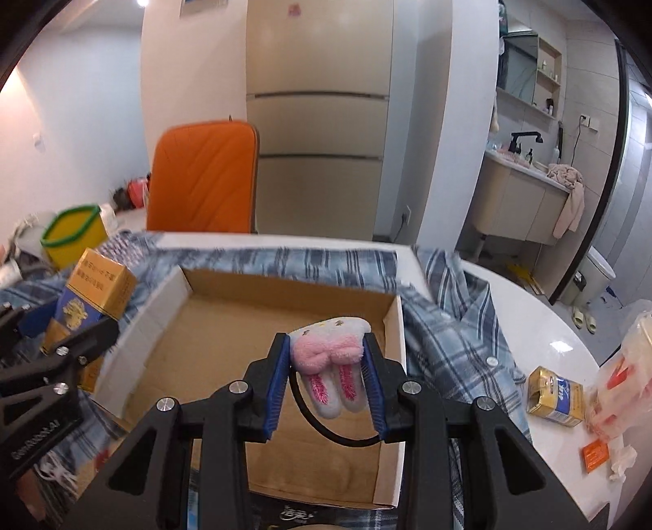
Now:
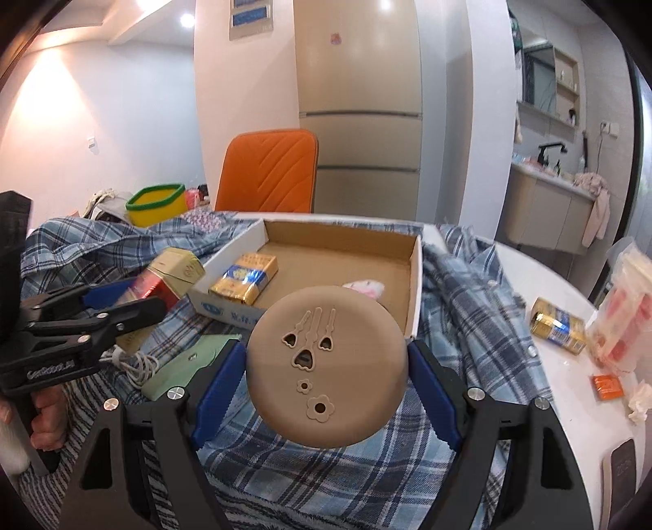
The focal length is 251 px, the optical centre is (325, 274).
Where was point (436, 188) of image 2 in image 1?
[397, 173]
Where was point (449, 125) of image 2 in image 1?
[416, 108]
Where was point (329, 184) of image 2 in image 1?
[279, 175]
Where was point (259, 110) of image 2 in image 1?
[206, 92]
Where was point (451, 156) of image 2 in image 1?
[416, 142]
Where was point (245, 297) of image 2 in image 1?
hidden
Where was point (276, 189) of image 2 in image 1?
[208, 199]
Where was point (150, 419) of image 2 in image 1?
on the gripper
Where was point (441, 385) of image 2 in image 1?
on the gripper
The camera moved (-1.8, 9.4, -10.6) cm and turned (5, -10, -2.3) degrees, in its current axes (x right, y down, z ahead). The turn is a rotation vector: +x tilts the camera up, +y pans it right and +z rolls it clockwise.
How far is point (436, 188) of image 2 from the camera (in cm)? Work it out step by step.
In image 1: (397, 173)
Lens distortion: too large to triangulate
Depth ≈ 146.6 cm
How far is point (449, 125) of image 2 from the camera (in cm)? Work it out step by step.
In image 1: (416, 108)
Lens distortion: too large to triangulate
Depth ≈ 112.9 cm
